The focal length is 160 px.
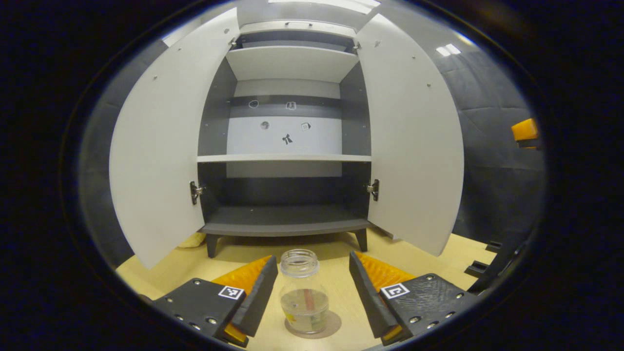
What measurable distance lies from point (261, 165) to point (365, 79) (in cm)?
53.9

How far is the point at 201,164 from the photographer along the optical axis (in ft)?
1.17

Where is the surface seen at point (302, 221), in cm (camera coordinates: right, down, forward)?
(-2.8, 14.9, 45.7)

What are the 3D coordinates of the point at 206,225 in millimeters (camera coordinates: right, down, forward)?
(-299, 153, 354)

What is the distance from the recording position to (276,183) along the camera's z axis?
621mm

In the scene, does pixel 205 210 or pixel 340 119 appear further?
pixel 340 119

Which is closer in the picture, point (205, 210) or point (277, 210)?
point (205, 210)

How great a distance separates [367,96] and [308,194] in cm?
49.0

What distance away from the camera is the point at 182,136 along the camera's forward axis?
0.25 meters

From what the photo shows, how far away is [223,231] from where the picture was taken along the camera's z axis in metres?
0.35

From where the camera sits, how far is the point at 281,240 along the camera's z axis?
1.721 feet

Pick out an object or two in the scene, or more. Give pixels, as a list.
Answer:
- round coaster [331, 325]
- clear glass bottle [304, 291]
- cabinet [285, 160]

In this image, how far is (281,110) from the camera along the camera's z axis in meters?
0.62

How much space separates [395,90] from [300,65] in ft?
1.46

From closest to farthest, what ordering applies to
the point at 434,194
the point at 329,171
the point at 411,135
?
1. the point at 434,194
2. the point at 411,135
3. the point at 329,171

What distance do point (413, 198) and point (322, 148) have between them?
48.6cm

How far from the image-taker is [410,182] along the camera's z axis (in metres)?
0.28

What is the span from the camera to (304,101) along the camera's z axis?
63.7cm
